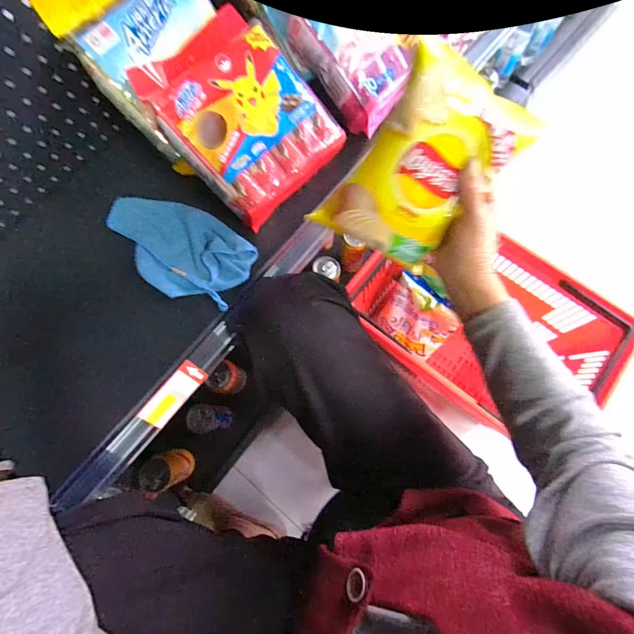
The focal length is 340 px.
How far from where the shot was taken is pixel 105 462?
0.432 metres

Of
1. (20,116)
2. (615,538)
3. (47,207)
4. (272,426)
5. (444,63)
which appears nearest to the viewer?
(615,538)

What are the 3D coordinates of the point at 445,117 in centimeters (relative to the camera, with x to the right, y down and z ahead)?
(12.1, -18.8, 32.4)

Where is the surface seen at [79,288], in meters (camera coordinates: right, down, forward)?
(-0.427, -0.052, 0.619)

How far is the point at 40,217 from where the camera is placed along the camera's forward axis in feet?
1.760

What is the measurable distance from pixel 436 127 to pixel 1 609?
21.97 inches

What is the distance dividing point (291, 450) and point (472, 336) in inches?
22.06

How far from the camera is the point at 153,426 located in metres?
0.459

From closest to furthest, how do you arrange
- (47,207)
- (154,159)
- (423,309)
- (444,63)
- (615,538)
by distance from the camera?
(615,538) < (444,63) < (47,207) < (154,159) < (423,309)

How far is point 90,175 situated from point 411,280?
600 millimetres

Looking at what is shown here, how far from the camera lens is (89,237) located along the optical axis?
0.605 meters

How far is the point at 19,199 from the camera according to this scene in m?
0.501

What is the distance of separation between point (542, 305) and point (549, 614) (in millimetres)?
651

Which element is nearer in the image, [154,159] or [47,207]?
[47,207]

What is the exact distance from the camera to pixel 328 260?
0.729 meters

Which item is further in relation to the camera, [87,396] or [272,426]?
[272,426]

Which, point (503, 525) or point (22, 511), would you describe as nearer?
point (22, 511)

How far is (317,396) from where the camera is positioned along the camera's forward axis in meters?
0.409

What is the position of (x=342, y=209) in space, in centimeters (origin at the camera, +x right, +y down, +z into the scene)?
(3.0, -12.6, 40.2)

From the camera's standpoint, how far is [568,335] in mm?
708

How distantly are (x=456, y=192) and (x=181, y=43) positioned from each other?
1.338ft

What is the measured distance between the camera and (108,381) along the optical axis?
0.672m

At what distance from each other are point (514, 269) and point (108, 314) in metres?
0.801
